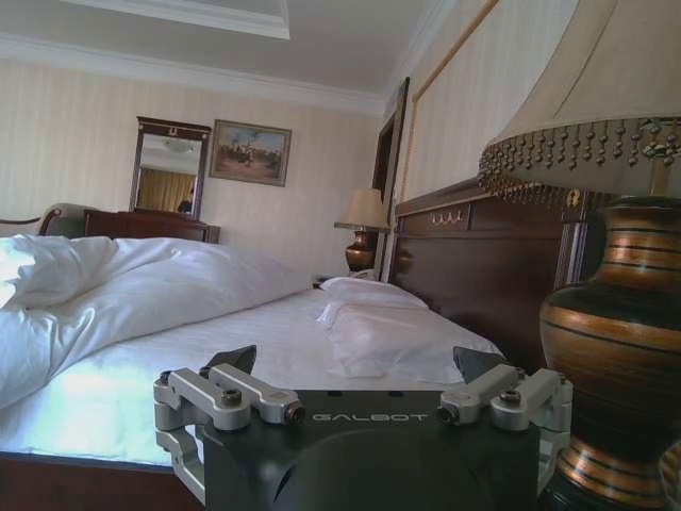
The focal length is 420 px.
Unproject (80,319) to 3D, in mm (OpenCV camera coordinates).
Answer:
(-579, 139, 938)

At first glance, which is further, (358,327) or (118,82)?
(118,82)

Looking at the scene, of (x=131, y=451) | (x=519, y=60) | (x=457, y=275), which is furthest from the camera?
(x=457, y=275)

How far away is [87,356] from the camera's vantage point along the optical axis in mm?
916

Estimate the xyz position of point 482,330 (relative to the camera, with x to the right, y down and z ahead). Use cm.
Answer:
(47.2, 23.1, 133.5)

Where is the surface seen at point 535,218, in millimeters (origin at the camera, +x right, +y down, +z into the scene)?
(530, -106, 1099)

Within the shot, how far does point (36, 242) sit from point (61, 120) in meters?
4.104

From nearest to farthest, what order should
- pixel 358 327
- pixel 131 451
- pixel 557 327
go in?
pixel 557 327 → pixel 131 451 → pixel 358 327

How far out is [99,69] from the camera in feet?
13.778

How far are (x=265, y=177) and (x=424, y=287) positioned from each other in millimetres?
2799

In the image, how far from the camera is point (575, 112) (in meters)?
0.444

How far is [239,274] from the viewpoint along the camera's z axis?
155.1 cm

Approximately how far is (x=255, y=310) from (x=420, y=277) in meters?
0.869

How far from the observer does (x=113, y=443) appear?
86.1cm

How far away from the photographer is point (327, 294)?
239.2cm

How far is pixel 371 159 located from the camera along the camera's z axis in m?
4.453

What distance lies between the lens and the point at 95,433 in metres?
0.858

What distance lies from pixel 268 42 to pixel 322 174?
138.5 centimetres

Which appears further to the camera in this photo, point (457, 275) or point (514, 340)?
point (457, 275)

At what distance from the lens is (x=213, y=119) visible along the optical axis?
4.288 metres

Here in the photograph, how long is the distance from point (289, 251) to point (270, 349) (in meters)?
3.347

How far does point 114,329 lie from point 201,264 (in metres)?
0.462

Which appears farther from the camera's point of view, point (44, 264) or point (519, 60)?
point (519, 60)
